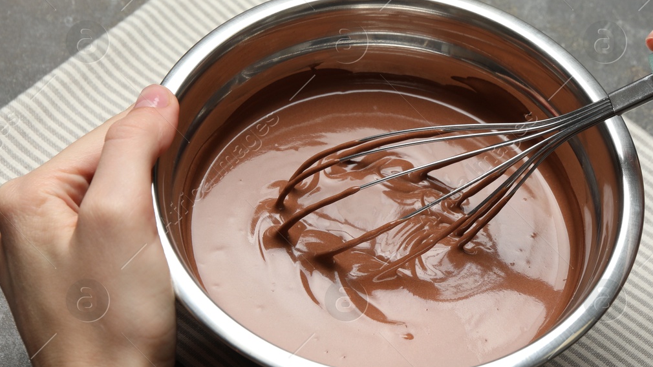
In camera coordinates, the metal mixing bowl located at (x=393, y=50) has a depth of 49.9 cm.
